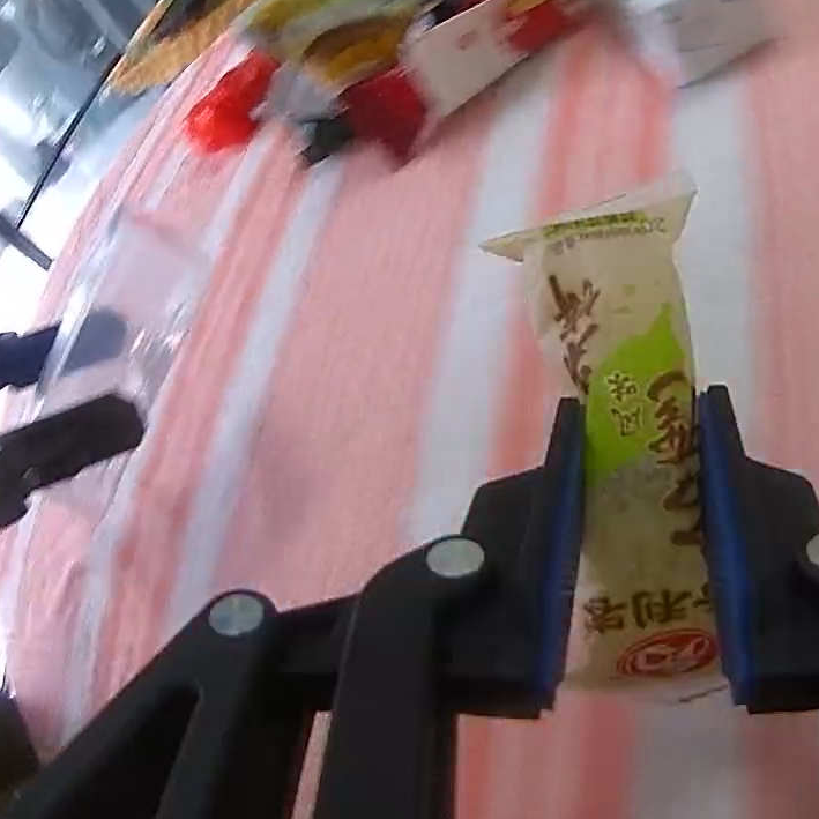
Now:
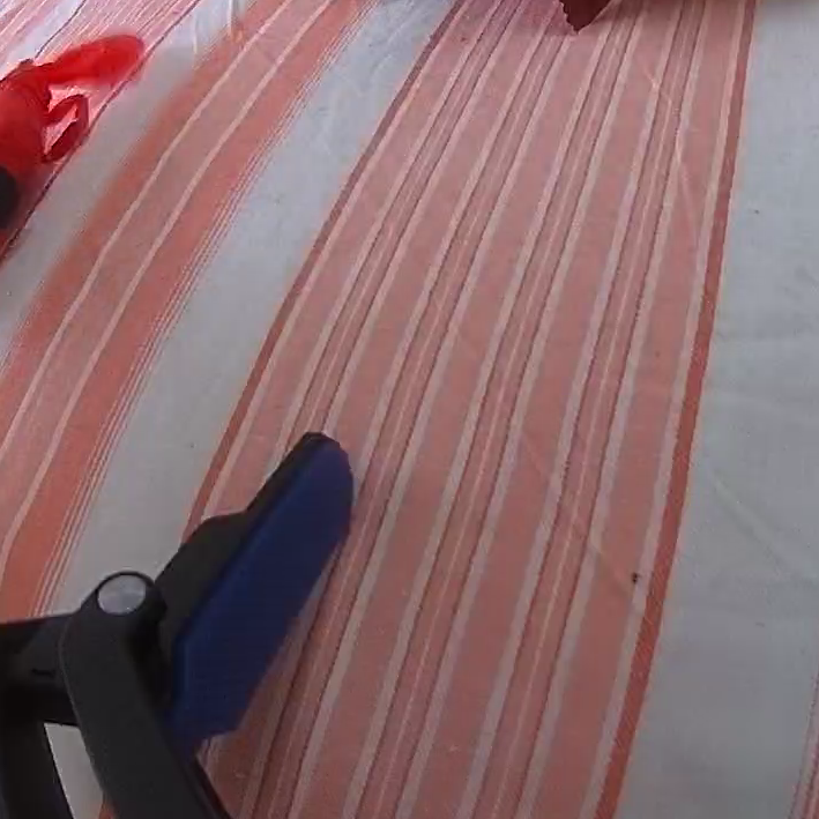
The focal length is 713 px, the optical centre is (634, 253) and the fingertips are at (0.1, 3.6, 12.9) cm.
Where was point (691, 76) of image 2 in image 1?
[452, 180]
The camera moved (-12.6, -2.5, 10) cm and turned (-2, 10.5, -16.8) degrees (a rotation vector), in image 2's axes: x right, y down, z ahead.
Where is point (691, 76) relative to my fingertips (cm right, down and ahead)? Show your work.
Match in image 1: (452, 180)
Lens distortion: small
With the camera's turn undone = (452, 180) rotated by (2, -10.5, 16.8) degrees = (340, 77)
Parallax in x = 340 − 691 = -351 px
Pixels from centre = 340 − 634 = -294 px
Depth = (focal length × move right − pixels from centre × move ahead) ÷ parallax = (713 × (-12.6) − (-294) × 10) ÷ (-351) = (-8983.8 − (-2940)) ÷ (-351) = -6043.8 ÷ (-351) = 17.2 cm
Right of the camera = (x − centre x) × depth ÷ focal length = (691 − 634) × 17.2 ÷ 713 = 1.4 cm
Down from the camera = (y − centre y) × depth ÷ focal length = (76 − 253) × 17.2 ÷ 713 = -4.3 cm
From the fingertips = (right, down, depth) − fingertips = (1.4, -4.3, 17.2) − (0.1, 3.6, 12.9) = (1.3, -7.9, 4.3) cm
Would closing now pinch that exact spot? no
